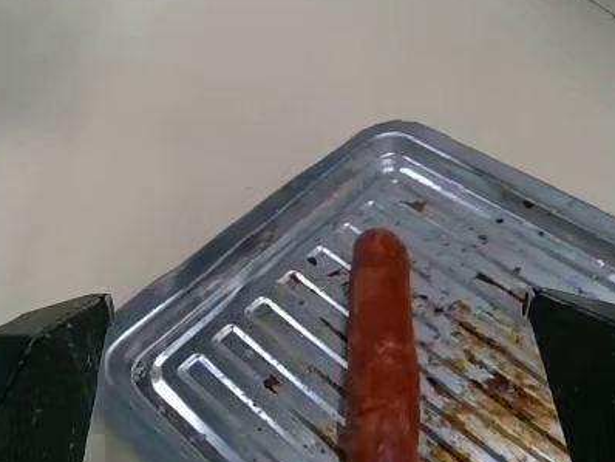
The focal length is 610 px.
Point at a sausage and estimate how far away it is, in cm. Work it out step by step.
Position in the image: (376, 399)
Endpoints: (346, 411), (419, 411)
Span in pixels = 419 - 346 = 73 px
True span ~ 1.8 cm
Distance = focal length * true span / span in pixels = 610 * 1.8 / 73 = 15.0 cm
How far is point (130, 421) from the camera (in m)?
0.153
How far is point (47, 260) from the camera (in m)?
0.205
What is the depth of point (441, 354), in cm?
16.5
